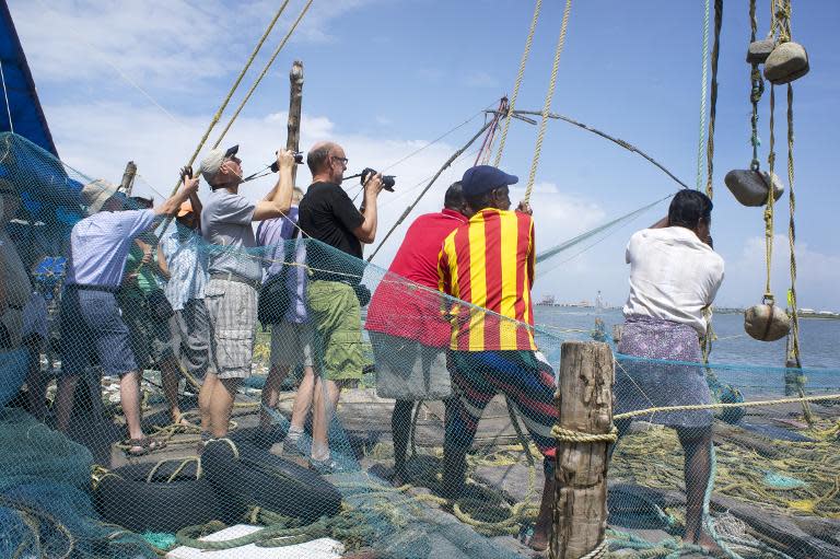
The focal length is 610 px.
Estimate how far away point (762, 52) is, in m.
4.57
